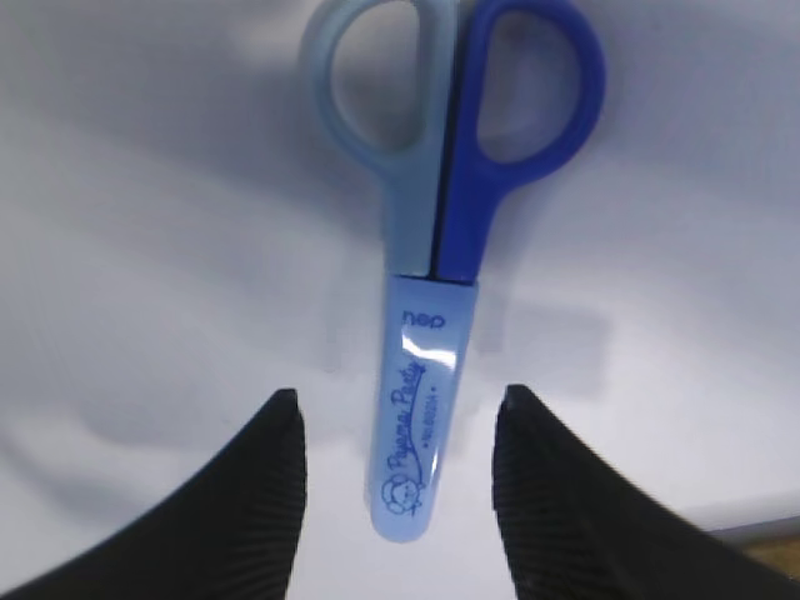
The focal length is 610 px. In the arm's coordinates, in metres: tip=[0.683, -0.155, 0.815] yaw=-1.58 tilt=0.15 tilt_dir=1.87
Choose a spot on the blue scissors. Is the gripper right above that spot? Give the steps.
Blue scissors: at (438, 249)
Where the gripper would land: (402, 369)
Gap right in the image ≈ 0.006 m
Gap up in the image ≈ 0.026 m
Image right, in the arm's axes = (cos(yaw), sin(yaw)) = (cos(-1.58), sin(-1.58)) = (-0.009, -1.000)
Image up, in the arm's axes = (-sin(yaw), cos(yaw)) = (1.000, -0.009)
Move = gap right × image right + gap up × image up = 0.006 × (-0.009, -1.000) + 0.026 × (1.000, -0.009) = (0.026, -0.006) m
New position = tip + move = (0.683, -0.155) + (0.026, -0.006) = (0.709, -0.161) m
Length of the move = √(0.026² + (-0.006)²) = 0.027 m
Lined up (within 0.02 m)? 0.027 ≥ 0.02, so no
